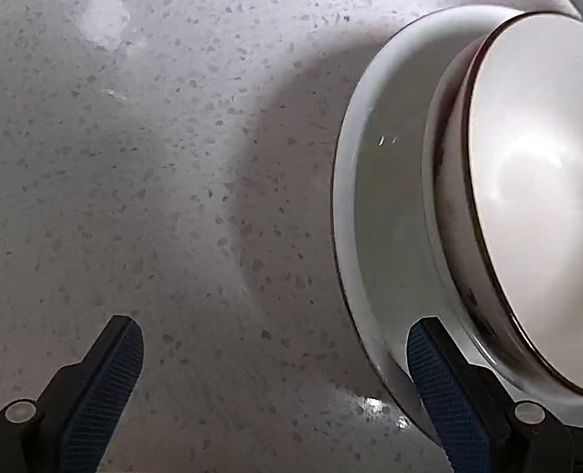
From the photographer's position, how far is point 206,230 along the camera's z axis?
0.591 ft

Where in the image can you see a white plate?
(373, 175)

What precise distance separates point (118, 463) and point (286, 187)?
0.465 ft

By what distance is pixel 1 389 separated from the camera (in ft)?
0.507

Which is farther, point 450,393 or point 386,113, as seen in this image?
point 386,113

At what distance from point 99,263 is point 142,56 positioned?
10.0 cm

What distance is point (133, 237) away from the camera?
17.5 centimetres

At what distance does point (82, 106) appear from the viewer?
180mm

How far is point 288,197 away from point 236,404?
0.091 metres

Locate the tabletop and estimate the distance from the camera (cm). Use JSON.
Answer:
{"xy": [41, 112], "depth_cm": 17.7}

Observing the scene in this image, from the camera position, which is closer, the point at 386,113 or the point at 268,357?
the point at 386,113

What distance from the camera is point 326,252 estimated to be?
7.32 inches

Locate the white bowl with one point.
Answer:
[577,204]

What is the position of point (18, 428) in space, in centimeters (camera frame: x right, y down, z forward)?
(-5.1, 3.7, 6.5)

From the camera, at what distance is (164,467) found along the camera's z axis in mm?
161

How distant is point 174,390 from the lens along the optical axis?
6.60 inches

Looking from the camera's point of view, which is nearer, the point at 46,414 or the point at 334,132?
the point at 46,414

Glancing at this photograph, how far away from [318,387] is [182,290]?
0.229ft

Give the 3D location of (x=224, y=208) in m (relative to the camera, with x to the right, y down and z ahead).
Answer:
(-0.028, -0.012, 0.183)

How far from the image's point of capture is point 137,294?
0.172 metres
